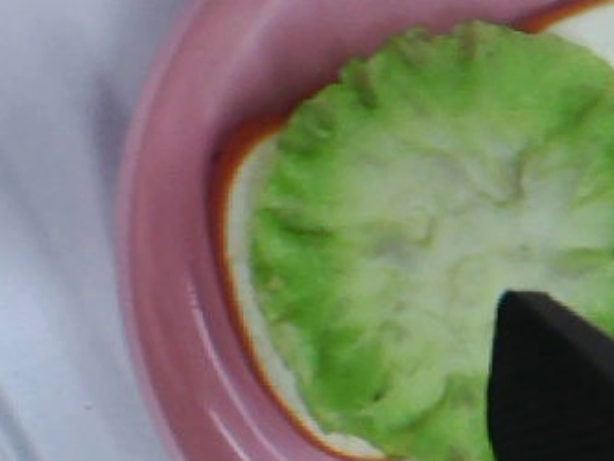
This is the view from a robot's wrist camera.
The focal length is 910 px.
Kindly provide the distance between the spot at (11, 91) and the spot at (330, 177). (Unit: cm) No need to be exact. 9 cm
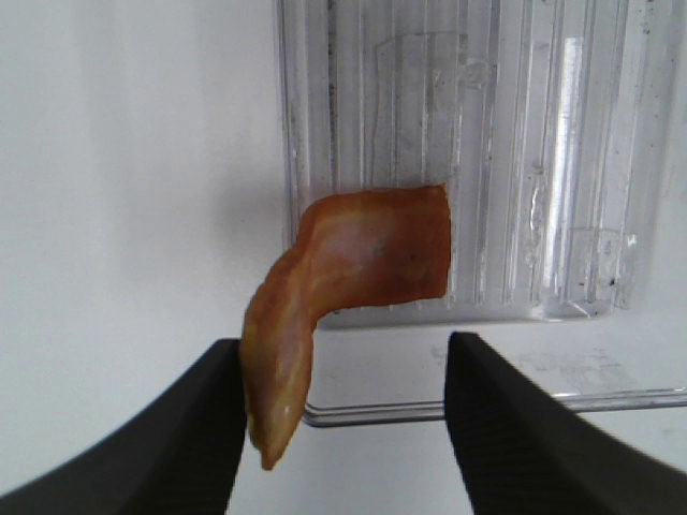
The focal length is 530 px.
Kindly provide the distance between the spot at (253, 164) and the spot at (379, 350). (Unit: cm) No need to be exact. 8 cm
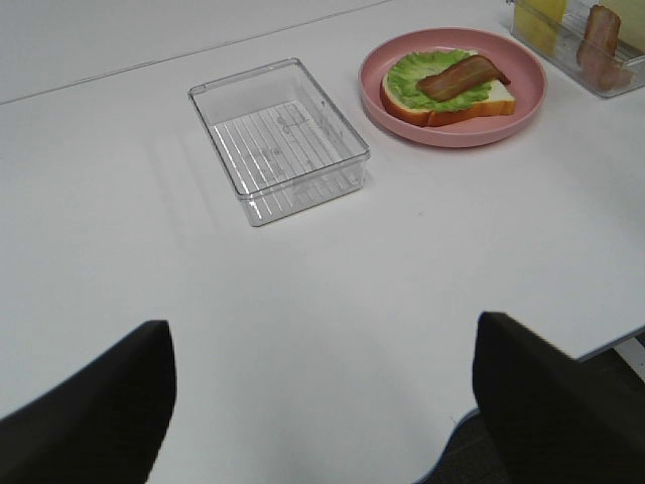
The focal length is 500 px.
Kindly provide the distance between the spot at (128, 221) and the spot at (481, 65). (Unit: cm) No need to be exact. 42 cm
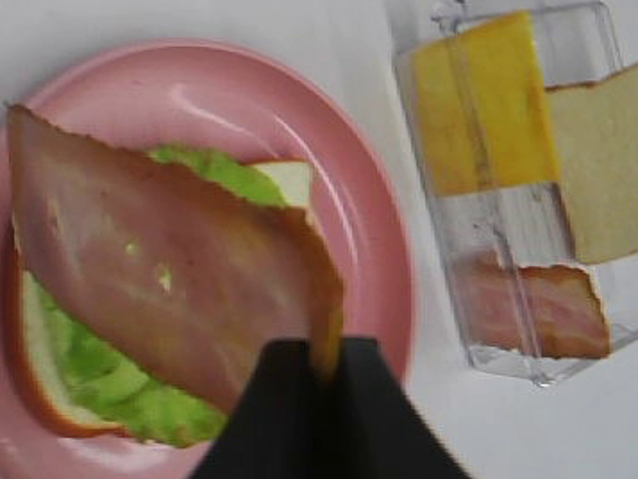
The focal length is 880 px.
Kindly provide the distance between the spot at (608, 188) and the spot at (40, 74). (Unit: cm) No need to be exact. 32 cm
